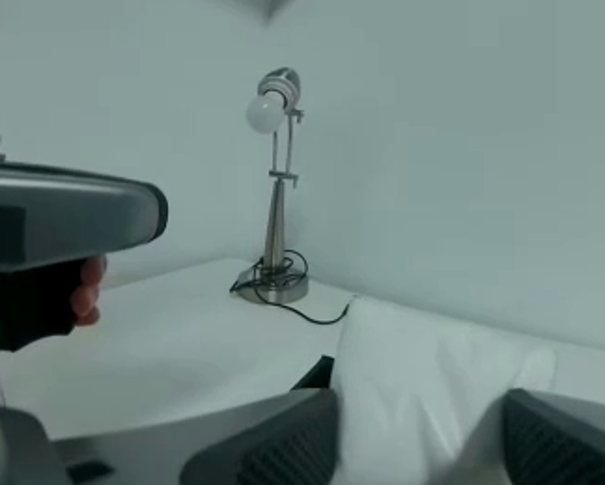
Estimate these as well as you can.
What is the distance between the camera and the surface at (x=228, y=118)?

Close to 78.1 centimeters.

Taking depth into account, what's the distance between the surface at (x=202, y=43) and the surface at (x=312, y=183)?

Around 46.1 centimeters, point to point.

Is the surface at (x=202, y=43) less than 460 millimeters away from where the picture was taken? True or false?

False

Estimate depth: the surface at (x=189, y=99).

About 69.4 centimeters.

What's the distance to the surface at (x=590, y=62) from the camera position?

It's 28.5 centimeters away.

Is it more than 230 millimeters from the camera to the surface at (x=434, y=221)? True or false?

True

